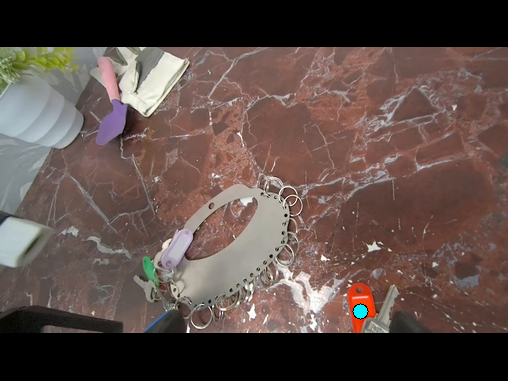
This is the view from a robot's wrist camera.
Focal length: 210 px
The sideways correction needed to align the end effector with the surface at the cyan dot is 2.8 inches right.
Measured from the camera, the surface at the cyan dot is 7.6 inches away.
